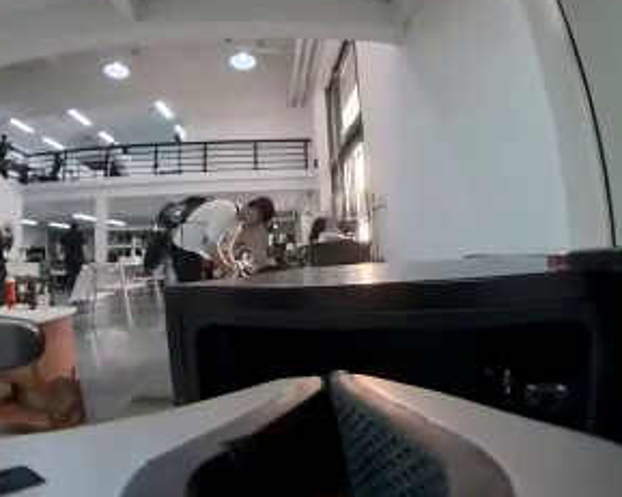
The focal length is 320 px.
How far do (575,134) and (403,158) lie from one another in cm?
162.8

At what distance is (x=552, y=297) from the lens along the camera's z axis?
0.196m

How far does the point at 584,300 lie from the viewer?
7.29 inches

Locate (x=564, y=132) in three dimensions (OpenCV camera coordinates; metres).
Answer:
(0.995, -0.438, 1.029)

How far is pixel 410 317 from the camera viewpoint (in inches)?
9.04

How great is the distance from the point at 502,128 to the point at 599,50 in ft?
1.830

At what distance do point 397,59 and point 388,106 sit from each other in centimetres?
44.7

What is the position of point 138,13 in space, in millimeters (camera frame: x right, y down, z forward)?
(-1314, -1719, 1941)

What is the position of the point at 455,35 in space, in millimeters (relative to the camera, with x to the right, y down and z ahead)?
(858, -1260, 1609)

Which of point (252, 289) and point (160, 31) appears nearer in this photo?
point (252, 289)

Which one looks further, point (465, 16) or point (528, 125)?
point (465, 16)

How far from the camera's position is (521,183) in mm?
1276

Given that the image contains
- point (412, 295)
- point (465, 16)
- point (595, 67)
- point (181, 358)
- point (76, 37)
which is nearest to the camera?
point (412, 295)

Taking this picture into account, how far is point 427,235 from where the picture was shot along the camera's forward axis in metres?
2.294

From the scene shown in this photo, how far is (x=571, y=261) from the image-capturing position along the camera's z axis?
0.635ft

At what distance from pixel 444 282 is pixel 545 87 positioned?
134.7cm

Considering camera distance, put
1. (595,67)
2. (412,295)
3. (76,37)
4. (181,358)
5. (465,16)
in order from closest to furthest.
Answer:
1. (412,295)
2. (181,358)
3. (595,67)
4. (465,16)
5. (76,37)

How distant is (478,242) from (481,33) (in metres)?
1.126

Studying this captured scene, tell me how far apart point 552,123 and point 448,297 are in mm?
1291

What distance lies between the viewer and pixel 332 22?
215.0 centimetres

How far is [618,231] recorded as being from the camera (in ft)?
3.279

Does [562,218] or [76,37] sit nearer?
[562,218]

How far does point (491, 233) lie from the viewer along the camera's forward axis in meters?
1.538
